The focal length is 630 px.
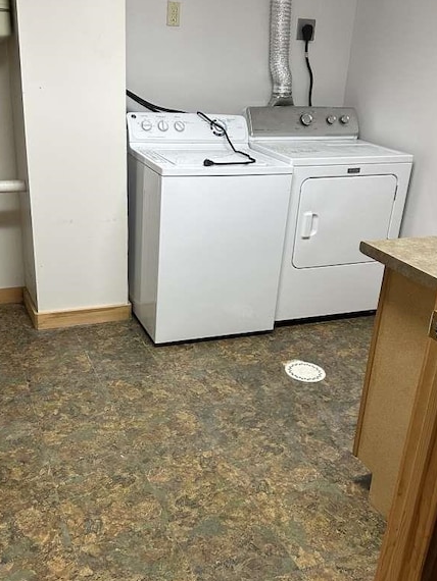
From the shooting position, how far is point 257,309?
3.17 metres

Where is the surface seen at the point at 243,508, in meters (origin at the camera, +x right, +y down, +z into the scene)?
(0.08, 0.70, 2.01)

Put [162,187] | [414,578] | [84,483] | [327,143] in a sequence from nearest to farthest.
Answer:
[414,578], [84,483], [162,187], [327,143]

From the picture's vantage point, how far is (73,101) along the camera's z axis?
111 inches

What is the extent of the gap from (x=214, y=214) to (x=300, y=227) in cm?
50

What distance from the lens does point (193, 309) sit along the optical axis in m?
3.01

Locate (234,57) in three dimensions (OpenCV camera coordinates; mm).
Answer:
(86, -1290, 3494)

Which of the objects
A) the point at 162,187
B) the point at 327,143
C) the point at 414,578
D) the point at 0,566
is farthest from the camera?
the point at 327,143

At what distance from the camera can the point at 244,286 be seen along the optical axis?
3.10 metres

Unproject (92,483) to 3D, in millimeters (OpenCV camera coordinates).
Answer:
(-421, 645, 2063)

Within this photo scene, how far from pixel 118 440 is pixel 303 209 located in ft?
4.90

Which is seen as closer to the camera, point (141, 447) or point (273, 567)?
point (273, 567)

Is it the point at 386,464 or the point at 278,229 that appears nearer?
the point at 386,464

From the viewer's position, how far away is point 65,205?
2962 millimetres

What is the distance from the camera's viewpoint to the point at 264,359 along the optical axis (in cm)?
299

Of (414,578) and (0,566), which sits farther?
(0,566)

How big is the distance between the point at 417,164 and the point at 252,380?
1537 mm

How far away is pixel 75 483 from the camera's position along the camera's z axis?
2057mm

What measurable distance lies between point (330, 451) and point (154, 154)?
5.16 feet

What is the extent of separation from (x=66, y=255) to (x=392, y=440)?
1818mm

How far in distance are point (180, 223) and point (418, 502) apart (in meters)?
1.81

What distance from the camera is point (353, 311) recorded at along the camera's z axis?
138 inches

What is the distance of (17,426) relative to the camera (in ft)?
7.65
